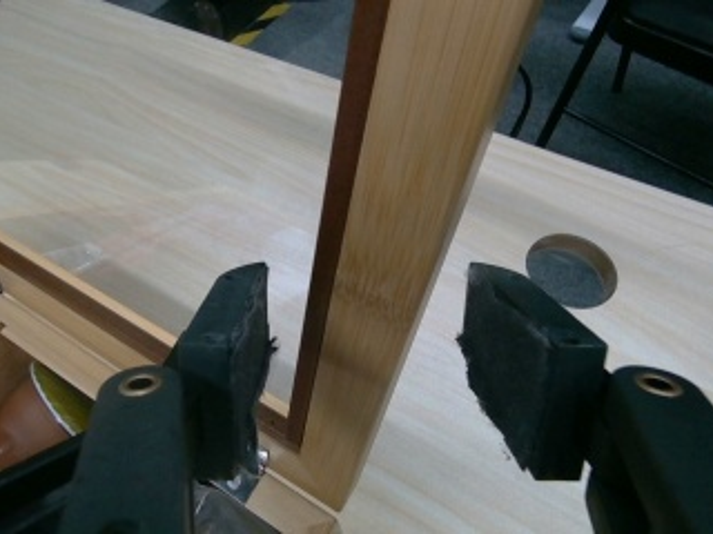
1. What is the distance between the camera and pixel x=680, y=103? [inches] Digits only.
50.1
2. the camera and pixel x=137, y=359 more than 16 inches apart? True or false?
False.
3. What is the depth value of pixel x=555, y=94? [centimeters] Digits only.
129.2
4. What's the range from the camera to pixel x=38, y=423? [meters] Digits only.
0.179
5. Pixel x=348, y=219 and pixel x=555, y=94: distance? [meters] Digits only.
1.381
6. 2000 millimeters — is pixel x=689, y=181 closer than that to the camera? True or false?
True.
